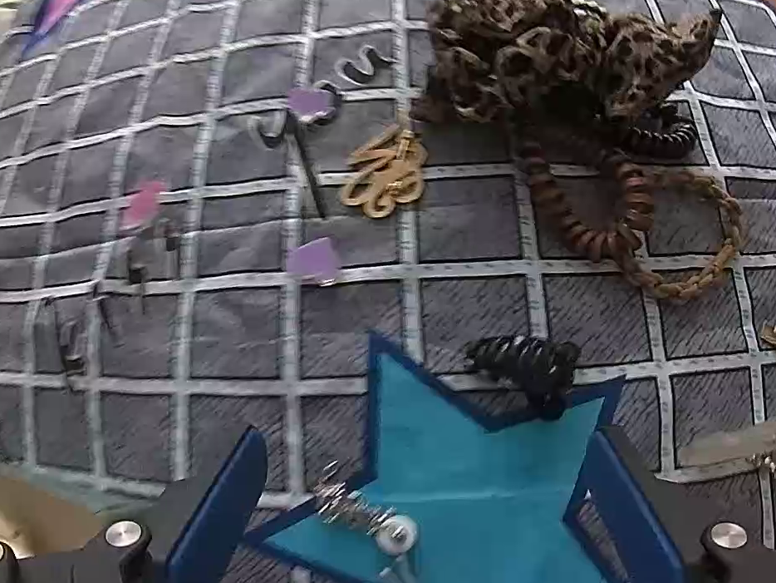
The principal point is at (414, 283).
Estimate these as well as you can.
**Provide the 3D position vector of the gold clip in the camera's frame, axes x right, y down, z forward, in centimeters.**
(-1.5, -4.7, 19.2)

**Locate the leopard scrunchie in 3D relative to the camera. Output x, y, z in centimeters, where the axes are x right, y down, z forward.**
(4.4, -8.4, 16.1)

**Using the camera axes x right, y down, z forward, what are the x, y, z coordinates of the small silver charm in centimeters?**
(-1.8, 7.5, 15.8)

